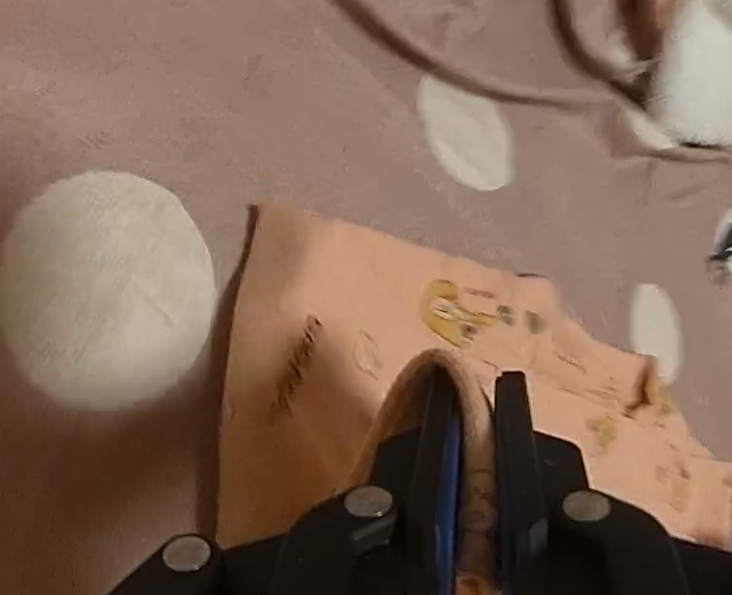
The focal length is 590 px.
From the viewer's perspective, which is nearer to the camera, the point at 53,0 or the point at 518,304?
the point at 53,0

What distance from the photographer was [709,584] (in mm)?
63

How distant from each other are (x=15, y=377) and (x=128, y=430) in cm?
3.4

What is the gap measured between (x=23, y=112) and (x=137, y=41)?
48 millimetres

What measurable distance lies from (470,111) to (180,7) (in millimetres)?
158

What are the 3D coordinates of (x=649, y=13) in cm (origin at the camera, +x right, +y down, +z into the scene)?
(20.6, -21.3, 36.9)

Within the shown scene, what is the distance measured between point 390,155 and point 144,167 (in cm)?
10.9

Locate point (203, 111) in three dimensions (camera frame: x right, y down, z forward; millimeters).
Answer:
(-56, -60, 187)

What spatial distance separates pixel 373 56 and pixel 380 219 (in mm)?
77

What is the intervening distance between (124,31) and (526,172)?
217mm

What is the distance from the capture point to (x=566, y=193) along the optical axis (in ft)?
1.071

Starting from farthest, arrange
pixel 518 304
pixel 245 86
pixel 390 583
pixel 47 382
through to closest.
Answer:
pixel 518 304, pixel 245 86, pixel 47 382, pixel 390 583

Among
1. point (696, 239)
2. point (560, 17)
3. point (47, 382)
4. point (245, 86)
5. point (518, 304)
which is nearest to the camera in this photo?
point (47, 382)

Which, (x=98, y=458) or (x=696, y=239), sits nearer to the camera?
(x=98, y=458)

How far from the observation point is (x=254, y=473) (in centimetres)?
16.4

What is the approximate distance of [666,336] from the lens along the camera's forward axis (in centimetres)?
37.2

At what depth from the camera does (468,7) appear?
27.1 cm

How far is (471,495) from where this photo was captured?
3.58 inches

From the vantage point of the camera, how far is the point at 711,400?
1.327ft

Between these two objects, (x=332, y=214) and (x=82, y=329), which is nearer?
(x=82, y=329)

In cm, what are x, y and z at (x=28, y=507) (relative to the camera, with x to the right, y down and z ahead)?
(-8.9, 5.5, 12.9)

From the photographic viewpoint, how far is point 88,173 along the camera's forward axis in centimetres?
15.7

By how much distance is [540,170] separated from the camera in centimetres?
31.5
